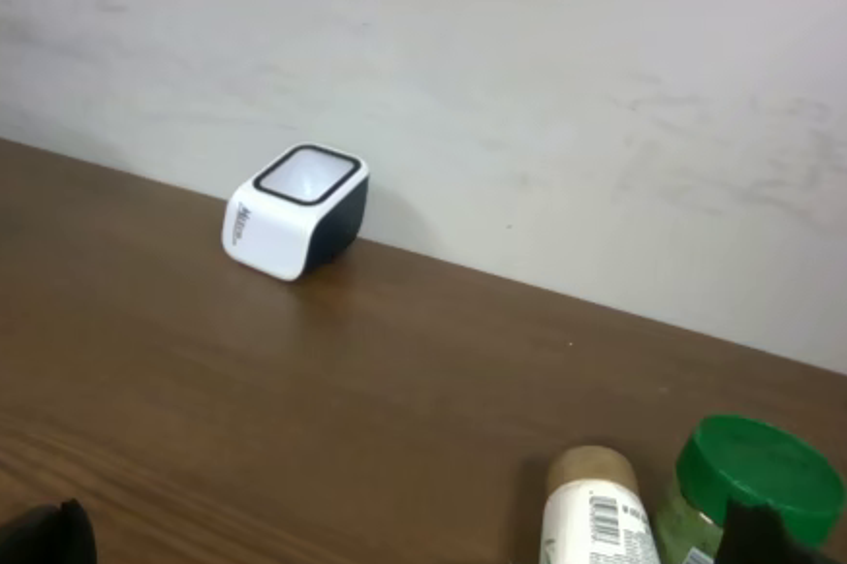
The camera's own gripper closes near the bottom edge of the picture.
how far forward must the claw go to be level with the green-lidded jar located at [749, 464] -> roughly 153 millimeters
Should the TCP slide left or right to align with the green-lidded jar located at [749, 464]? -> right
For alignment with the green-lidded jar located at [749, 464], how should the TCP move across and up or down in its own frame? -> 159 millimeters right and 103 millimeters down
